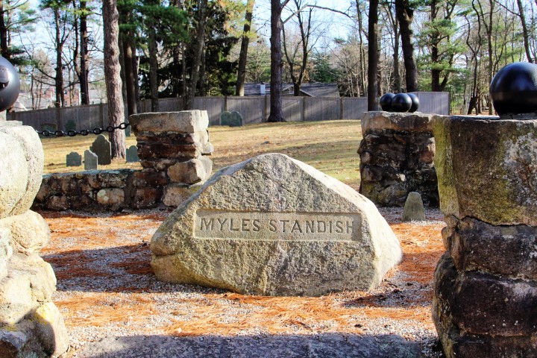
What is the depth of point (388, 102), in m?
8.812
